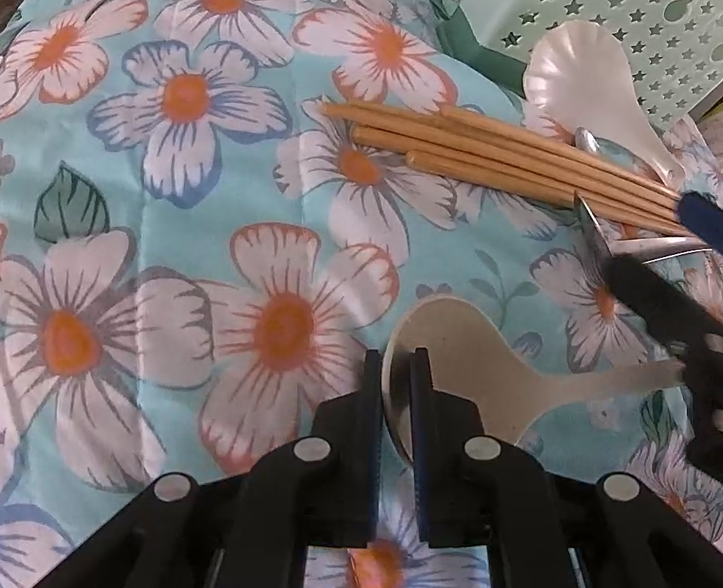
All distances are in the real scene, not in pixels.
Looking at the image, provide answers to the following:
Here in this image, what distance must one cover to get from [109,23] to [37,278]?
0.10 m

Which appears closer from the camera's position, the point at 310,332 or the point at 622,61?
the point at 310,332

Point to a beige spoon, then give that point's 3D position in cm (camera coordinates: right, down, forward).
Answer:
(466, 367), at (3.1, 2.2, 13.1)

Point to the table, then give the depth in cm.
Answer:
(137, 153), 12.4 cm

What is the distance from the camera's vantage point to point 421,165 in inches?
6.52

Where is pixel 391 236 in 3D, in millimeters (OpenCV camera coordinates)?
(10, -19, 148)

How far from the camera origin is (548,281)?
169mm

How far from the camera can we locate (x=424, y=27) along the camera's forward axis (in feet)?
0.71

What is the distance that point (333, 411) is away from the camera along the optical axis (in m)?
0.09

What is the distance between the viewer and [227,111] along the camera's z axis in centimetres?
14.0

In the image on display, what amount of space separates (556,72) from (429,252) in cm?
13.5

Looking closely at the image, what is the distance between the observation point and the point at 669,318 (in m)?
0.12

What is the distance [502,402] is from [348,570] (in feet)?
0.23

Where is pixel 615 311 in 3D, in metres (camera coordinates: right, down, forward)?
(0.113, 0.010, 0.178)

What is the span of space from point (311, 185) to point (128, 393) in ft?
0.28

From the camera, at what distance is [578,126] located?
0.725 feet

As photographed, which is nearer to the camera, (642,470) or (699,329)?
(699,329)

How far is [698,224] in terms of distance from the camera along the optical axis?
159mm

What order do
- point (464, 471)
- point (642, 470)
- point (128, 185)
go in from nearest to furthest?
point (464, 471), point (128, 185), point (642, 470)
